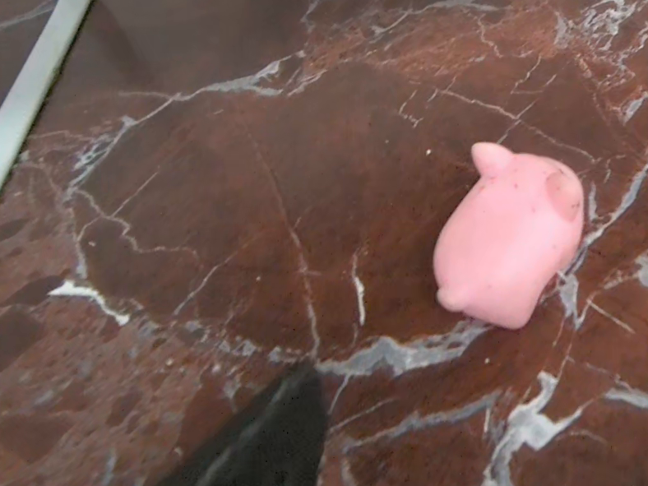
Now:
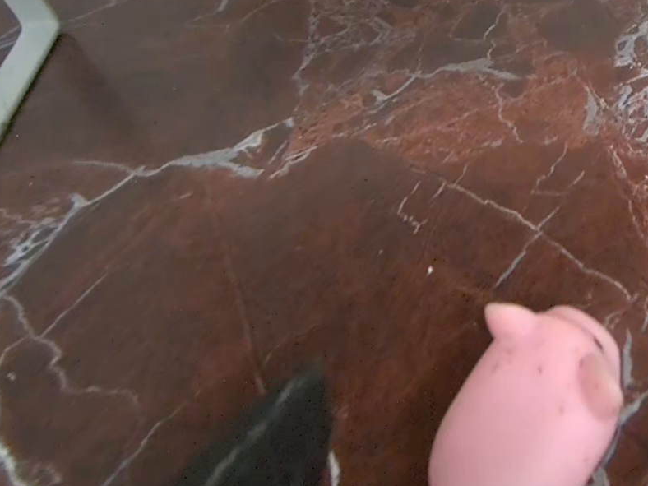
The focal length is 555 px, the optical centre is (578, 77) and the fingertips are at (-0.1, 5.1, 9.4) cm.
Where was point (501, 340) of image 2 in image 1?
[485, 173]
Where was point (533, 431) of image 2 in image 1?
[512, 223]
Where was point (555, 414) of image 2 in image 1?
[529, 213]
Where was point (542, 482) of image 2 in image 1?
[521, 257]
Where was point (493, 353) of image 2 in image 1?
[480, 182]
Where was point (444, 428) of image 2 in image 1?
[443, 233]
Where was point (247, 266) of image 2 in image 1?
[276, 158]
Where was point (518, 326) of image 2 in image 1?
[498, 159]
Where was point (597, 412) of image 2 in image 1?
[562, 212]
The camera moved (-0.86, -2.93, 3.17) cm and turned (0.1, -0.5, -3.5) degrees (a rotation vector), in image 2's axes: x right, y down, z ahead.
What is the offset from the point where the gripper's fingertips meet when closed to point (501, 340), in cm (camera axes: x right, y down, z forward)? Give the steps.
Same point in image 1: (485, 173)
Lens distortion: small
Corrected for the turn = (485, 173) rotated by (-0.1, 0.5, 3.5) degrees = (484, 168)
Shift in y = 168 - 340 = -172 px
Pixels from centre = 168 - 77 = 91 px
Depth = (focal length * move down - pixels from centre * move ahead) / shift = (555 * (-2.93) - 91 * 3.17) / (-172) = (-1626.15 - 288.47) / (-172) = -1914.62 / (-172) = 11.1 cm
Right of the camera ~ -1.6 cm
Down from the camera ~ 5.0 cm
From the fingertips = (right, down, depth) - fingertips = (-1.6, 5.0, 11.1) - (-0.1, 5.1, 9.4) = (-1.5, -0.1, 1.7) cm
Would the fingertips close on that exact spot? no
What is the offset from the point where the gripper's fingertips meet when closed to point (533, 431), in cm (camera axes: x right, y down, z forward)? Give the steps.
Same point in image 1: (512, 223)
Lens distortion: small
Corrected for the turn = (512, 223) rotated by (-0.1, 0.5, 3.5) degrees = (508, 220)
Shift in y = 220 - 431 = -211 px
Pixels from centre = 220 - 77 = 143 px
Depth = (focal length * move down - pixels from centre * move ahead) / shift = (555 * (-2.93) - 143 * 3.17) / (-211) = (-1626.15 - 453.31) / (-211) = -2079.46 / (-211) = 9.9 cm
Right of the camera ~ -0.8 cm
Down from the camera ~ 5.9 cm
From the fingertips = (right, down, depth) - fingertips = (-0.8, 5.9, 9.9) - (-0.1, 5.1, 9.4) = (-0.7, 0.8, 0.5) cm
Would the fingertips close on that exact spot? yes
